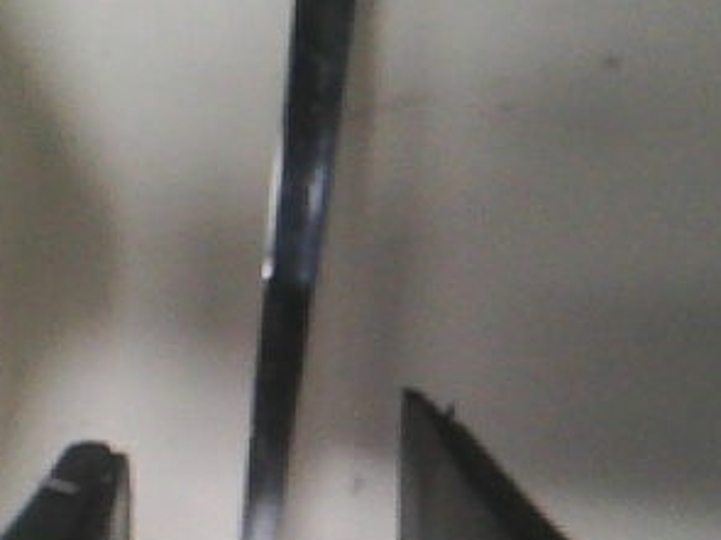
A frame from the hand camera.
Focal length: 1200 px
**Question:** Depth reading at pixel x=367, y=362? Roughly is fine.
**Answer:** approximately 162 millimeters

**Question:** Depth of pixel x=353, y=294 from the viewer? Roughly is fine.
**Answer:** approximately 159 millimeters

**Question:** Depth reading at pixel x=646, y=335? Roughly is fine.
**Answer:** approximately 159 millimeters

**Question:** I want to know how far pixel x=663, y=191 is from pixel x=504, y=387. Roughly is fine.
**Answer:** approximately 32 millimeters

